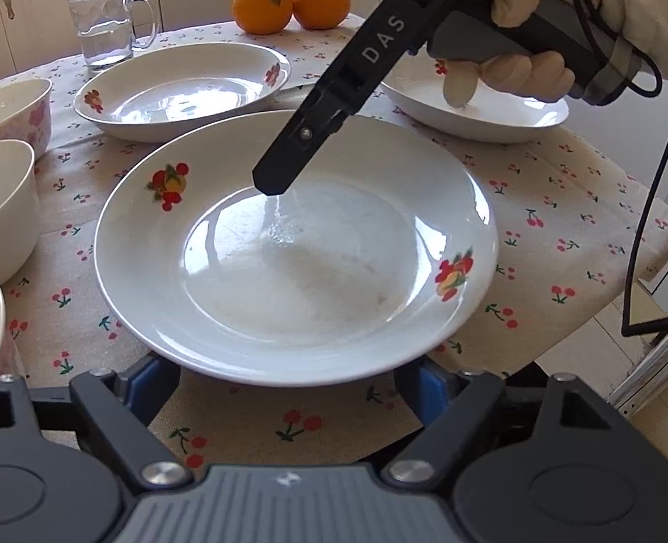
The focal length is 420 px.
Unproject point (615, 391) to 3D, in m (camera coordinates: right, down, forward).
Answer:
(0.598, 0.255, 0.719)

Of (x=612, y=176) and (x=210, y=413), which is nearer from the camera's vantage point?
(x=210, y=413)

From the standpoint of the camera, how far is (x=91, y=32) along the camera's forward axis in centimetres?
35.7

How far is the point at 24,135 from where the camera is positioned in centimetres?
22.4

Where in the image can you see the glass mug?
(106, 26)

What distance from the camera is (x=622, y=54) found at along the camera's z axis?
17.0cm

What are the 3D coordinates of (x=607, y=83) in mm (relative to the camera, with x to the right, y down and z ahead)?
(153, -98, 178)

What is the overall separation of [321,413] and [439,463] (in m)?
0.095

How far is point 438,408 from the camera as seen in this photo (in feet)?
0.345

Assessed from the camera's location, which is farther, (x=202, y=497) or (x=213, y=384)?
(x=213, y=384)

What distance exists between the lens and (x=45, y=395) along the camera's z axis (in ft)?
0.264

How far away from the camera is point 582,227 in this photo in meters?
0.245

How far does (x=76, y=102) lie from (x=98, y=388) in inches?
11.16

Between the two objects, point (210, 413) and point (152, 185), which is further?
point (152, 185)

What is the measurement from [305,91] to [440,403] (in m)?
0.316

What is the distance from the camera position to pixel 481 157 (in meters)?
0.291

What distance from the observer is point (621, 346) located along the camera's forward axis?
2.711 feet

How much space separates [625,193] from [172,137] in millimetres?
348
